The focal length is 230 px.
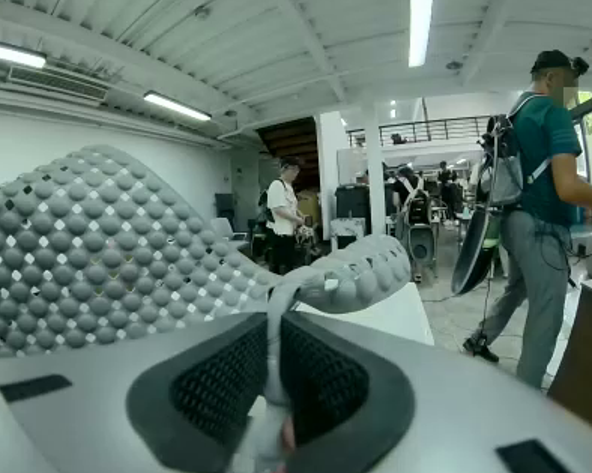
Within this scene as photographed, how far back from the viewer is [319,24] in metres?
1.65

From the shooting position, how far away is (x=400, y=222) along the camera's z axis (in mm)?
2703

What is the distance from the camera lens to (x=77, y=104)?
178.0cm

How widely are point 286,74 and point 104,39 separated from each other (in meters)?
2.20

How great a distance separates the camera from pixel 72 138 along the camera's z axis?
7.193 feet

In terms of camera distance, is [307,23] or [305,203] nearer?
[307,23]

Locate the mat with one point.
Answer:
[96,251]

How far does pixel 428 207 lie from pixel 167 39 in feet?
11.16

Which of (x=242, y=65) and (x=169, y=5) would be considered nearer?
(x=169, y=5)

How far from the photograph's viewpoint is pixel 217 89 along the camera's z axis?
2.74m

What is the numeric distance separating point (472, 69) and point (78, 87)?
4.85m

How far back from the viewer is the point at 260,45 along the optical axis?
6.245 ft

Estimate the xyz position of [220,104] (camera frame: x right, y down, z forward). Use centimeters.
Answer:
(-118.3, -205.8, 305.3)

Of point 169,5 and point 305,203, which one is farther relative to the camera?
point 305,203

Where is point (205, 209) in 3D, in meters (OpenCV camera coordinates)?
(-2.061, -0.584, 4.873)

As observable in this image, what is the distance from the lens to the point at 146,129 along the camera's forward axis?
2.94m

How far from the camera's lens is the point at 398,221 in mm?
2732

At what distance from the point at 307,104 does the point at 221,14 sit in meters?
2.24
